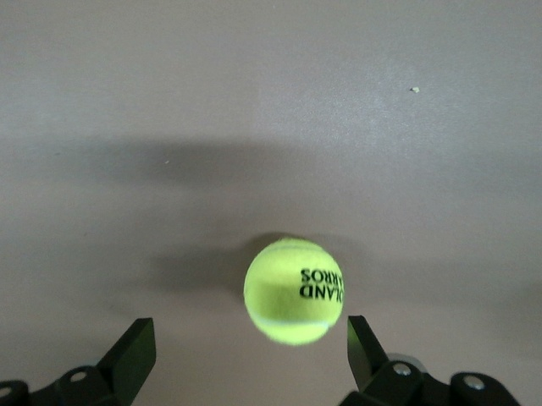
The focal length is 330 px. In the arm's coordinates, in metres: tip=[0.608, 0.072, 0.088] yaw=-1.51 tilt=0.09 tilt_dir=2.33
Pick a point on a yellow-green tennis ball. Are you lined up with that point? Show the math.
Yellow-green tennis ball: pixel (294, 289)
Spot straight below the gripper: (258, 294)
Offset right in the picture ≈ 0.021 m
Offset up in the picture ≈ 0.005 m
Picture right, in the arm's axes = (cos(yaw), sin(yaw)) = (cos(-1.51), sin(-1.51)) = (0.061, -0.998)
Picture up, in the arm's axes = (-sin(yaw), cos(yaw)) = (0.998, 0.061)
Move = offset right × picture right + offset up × picture up = 0.021 × (0.061, -0.998) + 0.005 × (0.998, 0.061) = (0.006, -0.021) m
Target = tip + move = (0.608, 0.072) + (0.006, -0.021) = (0.614, 0.051) m
Distance to move = √(0.006² + (-0.021)²) = 0.022 m
Lined up (within 0.02 m)? 0.022 ≥ 0.02, so no
